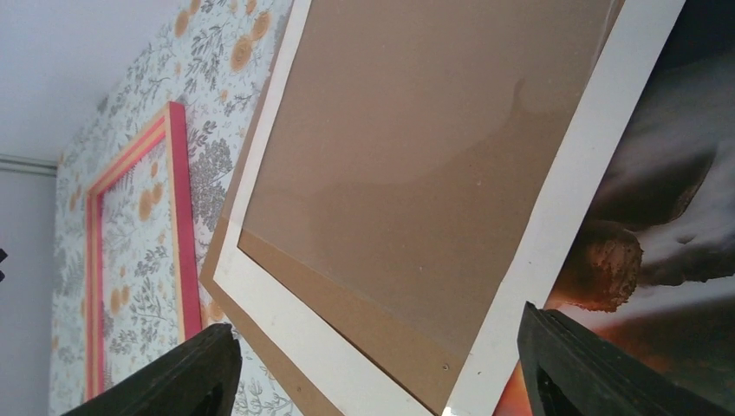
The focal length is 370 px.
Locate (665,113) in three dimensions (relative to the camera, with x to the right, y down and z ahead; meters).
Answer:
(0.143, -0.047, 0.177)

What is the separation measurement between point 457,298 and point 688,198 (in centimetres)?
12.7

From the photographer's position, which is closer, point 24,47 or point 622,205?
point 622,205

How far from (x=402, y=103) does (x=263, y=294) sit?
0.703ft

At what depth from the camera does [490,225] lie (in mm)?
222

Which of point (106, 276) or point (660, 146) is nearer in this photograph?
point (660, 146)

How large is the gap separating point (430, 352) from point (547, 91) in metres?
0.173

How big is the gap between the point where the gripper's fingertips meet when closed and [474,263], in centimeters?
14.5

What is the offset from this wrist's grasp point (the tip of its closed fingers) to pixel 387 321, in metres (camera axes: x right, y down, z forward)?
(0.011, 0.044, 0.166)

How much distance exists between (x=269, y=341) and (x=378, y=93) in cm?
23.6

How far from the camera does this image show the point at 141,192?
555 millimetres

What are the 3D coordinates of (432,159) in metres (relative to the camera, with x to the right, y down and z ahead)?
(0.043, -0.035, 0.251)

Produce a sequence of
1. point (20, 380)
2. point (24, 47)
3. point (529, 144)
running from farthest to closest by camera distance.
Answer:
point (20, 380) → point (24, 47) → point (529, 144)

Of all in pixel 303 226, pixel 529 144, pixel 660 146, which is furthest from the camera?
pixel 303 226

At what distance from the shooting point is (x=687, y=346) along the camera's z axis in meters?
0.167

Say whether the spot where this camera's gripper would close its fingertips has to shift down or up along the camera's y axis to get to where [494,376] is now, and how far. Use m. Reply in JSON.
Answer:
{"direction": "down", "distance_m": 0.061}

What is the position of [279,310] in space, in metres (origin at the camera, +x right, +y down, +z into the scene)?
(-0.080, 0.089, 0.333)

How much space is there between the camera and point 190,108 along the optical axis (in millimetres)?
483

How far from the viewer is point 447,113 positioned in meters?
0.247

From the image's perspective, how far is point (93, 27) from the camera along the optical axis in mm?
546

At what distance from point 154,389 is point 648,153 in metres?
0.218

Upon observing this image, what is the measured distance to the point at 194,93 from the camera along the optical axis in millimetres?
479

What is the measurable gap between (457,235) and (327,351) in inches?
5.61

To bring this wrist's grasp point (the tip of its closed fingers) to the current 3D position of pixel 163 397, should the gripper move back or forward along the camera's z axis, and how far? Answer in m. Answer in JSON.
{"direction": "back", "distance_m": 0.032}

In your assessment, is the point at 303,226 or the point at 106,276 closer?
the point at 303,226

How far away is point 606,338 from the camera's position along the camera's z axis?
0.609 feet

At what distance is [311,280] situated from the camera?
1.024 feet
